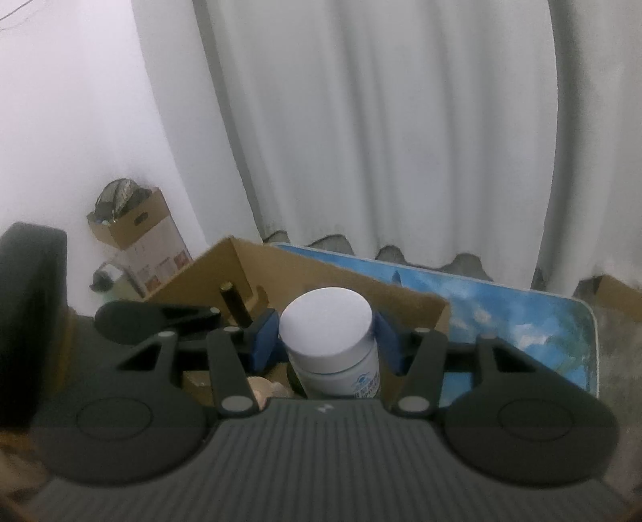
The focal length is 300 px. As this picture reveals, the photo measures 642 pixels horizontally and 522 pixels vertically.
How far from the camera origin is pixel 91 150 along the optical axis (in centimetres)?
116.2

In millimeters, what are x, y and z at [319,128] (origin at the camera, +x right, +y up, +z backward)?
(-9, 433, -1038)

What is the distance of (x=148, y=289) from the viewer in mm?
1228

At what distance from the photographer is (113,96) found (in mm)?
997

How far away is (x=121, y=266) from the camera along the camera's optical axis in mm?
1212

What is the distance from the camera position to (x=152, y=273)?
4.063 ft

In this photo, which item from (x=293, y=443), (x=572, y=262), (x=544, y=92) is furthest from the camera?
(x=572, y=262)

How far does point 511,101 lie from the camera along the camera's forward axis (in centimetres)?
61.4

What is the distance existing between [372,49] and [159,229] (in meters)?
1.156

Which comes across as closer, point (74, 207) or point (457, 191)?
point (457, 191)

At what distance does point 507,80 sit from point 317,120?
26.68 inches

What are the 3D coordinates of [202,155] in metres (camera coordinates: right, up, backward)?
(-0.507, 0.381, -1.147)

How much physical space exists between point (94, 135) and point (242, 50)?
3.086 ft

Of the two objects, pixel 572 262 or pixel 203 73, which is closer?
pixel 572 262

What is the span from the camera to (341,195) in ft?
3.863

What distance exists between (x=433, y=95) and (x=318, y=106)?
0.419 metres

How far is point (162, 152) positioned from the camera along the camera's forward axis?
1042mm

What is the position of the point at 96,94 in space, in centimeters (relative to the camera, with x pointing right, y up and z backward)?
(-119.1, 79.4, -106.2)

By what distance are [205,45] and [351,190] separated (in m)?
0.914

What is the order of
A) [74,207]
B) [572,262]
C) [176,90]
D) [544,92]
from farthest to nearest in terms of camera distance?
1. [74,207]
2. [176,90]
3. [572,262]
4. [544,92]

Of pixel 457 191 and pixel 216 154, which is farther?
pixel 216 154

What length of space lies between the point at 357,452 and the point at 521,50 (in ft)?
2.836

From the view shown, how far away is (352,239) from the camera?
126.6cm
